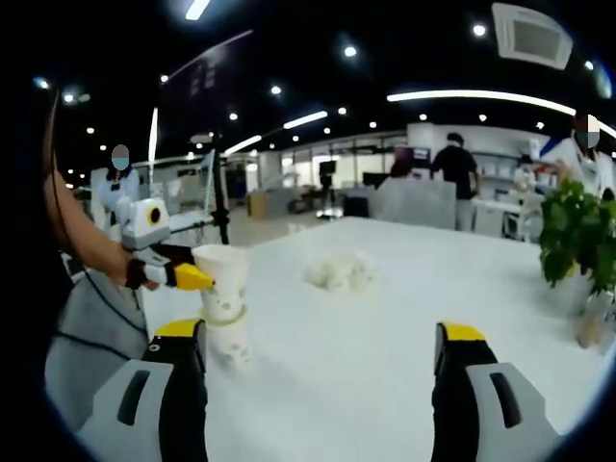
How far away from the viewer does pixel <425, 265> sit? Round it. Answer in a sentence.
The camera is separated from pixel <425, 265> by 0.6 metres.
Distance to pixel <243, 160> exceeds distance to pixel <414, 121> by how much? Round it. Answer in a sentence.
The depth of pixel <243, 160> exceeds that of pixel <414, 121> by 1.3 metres.
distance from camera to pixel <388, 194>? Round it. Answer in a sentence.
From the viewpoint of this photo, pixel <388, 194> is 1.2 metres away.
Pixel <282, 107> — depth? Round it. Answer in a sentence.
The estimated depth of pixel <282, 107> from the camera is 3.8 metres.
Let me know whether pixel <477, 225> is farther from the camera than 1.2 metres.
Yes.
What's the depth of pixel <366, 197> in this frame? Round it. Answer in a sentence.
Pixel <366, 197> is at a depth of 4.4 metres.
